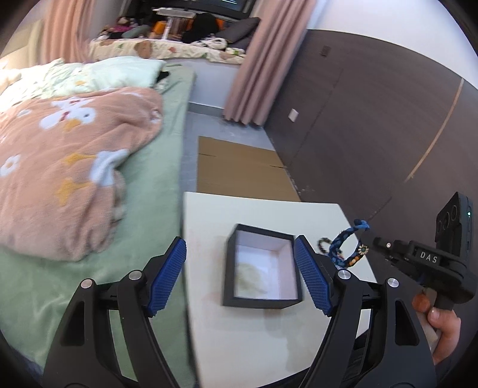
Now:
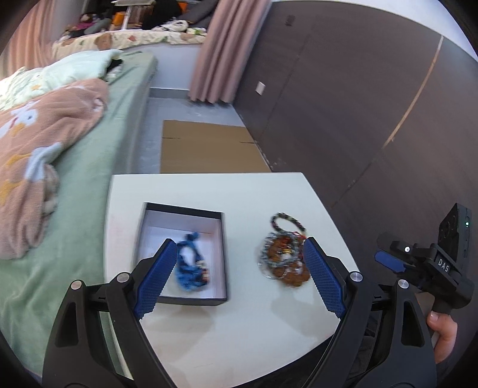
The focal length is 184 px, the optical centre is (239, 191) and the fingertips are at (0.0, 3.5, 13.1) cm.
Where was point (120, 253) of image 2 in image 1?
[201, 266]
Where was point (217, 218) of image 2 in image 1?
[290, 240]
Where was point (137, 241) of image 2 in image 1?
[227, 257]
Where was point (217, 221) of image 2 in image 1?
[289, 241]
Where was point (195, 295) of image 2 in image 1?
[265, 296]
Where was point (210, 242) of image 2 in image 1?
[276, 258]
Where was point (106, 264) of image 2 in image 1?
[187, 276]
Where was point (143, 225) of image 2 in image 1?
[234, 244]
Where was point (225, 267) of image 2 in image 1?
[298, 276]
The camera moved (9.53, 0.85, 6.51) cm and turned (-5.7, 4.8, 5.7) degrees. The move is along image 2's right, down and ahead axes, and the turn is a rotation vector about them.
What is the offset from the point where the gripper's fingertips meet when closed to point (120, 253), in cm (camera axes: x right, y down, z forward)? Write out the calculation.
In image 1: (201, 266)
Lens distortion: too large to triangulate
Depth by eye: about 20.8 cm
Right of the camera: about -16.7 cm
Down from the camera: about 8.7 cm
From the fingertips = (right, down, depth) - fingertips = (-16.7, 8.7, 20.8) - (0.0, 3.5, 13.1) = (-16.7, 5.2, 7.7) cm
Between the fingers? no
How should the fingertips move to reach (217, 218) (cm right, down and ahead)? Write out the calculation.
In image 1: (290, 240)
Lens distortion: small
Without the rotation = (290, 240) rotated by (5.7, -4.8, -5.7) degrees = (276, 216)
Parallax in x = 276 - 217 = 59 px
Pixels from centre = 276 - 239 = 37 px
Depth = (focal length * move right - pixels from centre * move ahead) / parallax = (184 * 9.53 - 37 * 6.51) / 59 = (1753.52 - 240.87) / 59 = 1512.65 / 59 = 25.6 cm
Right of the camera = (x - centre x) * depth / focal length = (217 - 239) * 25.6 / 184 = -3.1 cm
Down from the camera = (y - centre y) * depth / focal length = (218 - 191) * 25.6 / 184 = 3.8 cm
From the fingertips = (right, down, depth) - fingertips = (-3.1, 3.8, 25.6) - (0.0, 3.5, 13.1) = (-3.1, 0.3, 12.5) cm
Between the fingers? no
